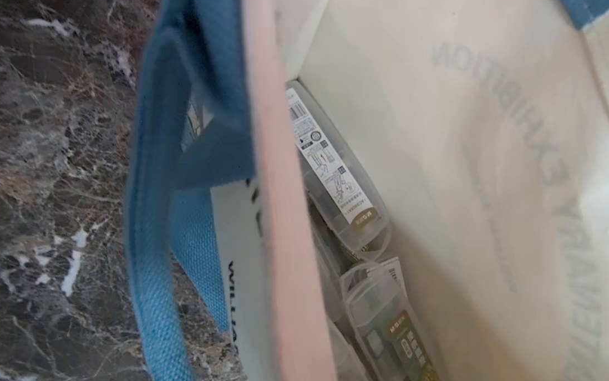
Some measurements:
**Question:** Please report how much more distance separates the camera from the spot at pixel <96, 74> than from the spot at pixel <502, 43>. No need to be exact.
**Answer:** 6 in

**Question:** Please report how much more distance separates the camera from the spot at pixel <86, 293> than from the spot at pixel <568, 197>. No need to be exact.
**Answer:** 4 in

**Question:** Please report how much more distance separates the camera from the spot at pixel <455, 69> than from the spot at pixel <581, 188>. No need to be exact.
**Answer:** 1 in

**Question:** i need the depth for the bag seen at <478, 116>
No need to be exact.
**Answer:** 6 in

